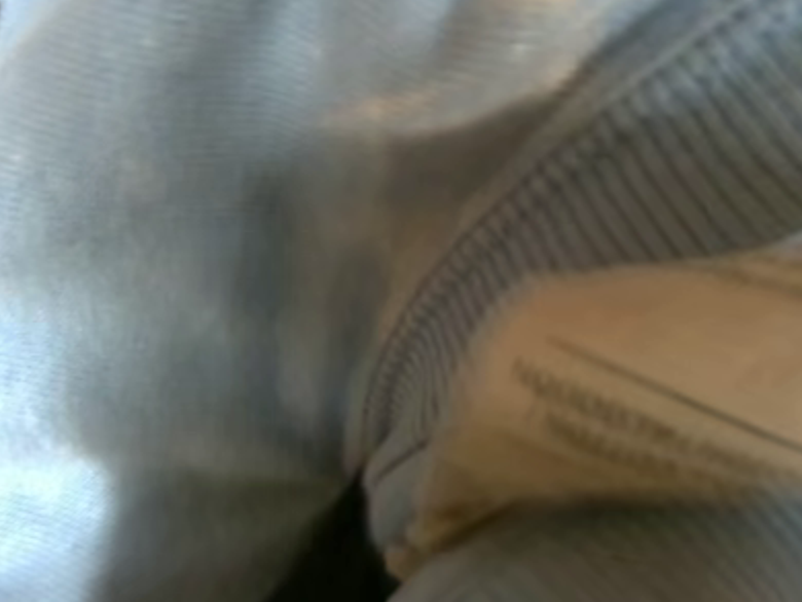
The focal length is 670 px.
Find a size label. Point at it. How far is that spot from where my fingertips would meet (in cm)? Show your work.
Where the fingertips would meet: at (439, 503), depth ≈ 9.5 cm
Size label: at (788, 366), depth ≈ 6.6 cm
Ahead = object depth − fingertip depth = 6.6 − 9.5 = -2.9 cm
Right of the fingertips ≈ 3.5 cm
Down from the fingertips ≈ -2.4 cm
Distance = √(ahead² + right² + down²) = √((-2.9)² + 3.5² + (-2.4)²) = 5.1 cm
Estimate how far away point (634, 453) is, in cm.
6.8
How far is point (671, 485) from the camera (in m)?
0.068
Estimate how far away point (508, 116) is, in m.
0.077
